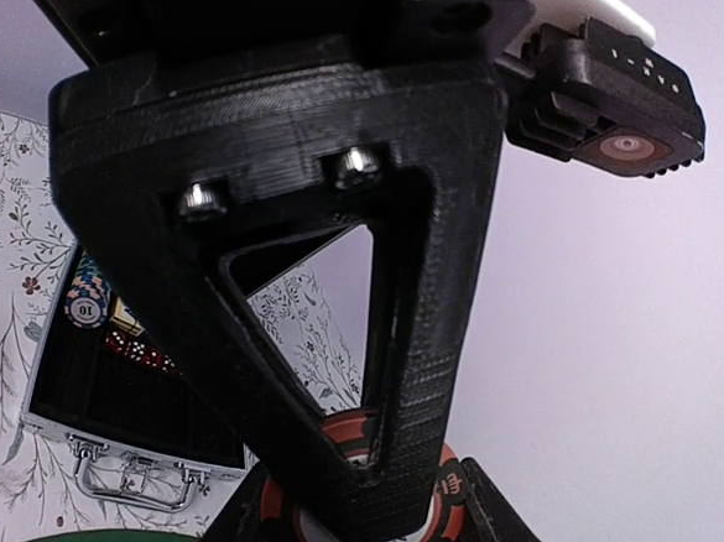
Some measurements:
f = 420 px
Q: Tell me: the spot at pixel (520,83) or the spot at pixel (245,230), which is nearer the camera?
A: spot at pixel (245,230)
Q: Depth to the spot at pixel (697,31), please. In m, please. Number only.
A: 0.387
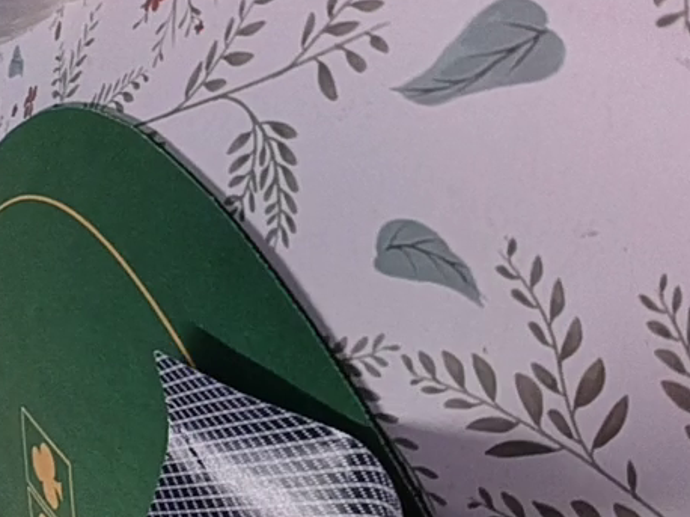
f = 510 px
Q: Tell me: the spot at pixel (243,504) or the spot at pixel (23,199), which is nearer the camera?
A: spot at pixel (243,504)
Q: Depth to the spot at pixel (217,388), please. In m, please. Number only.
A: 0.118
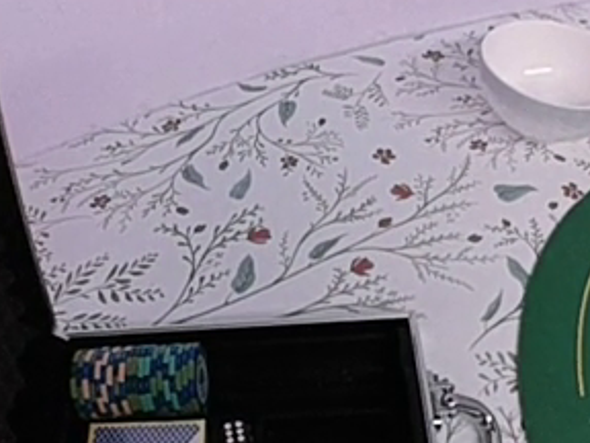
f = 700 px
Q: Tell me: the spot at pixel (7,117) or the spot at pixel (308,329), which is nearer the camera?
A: spot at pixel (308,329)
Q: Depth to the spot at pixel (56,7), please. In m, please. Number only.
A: 0.480
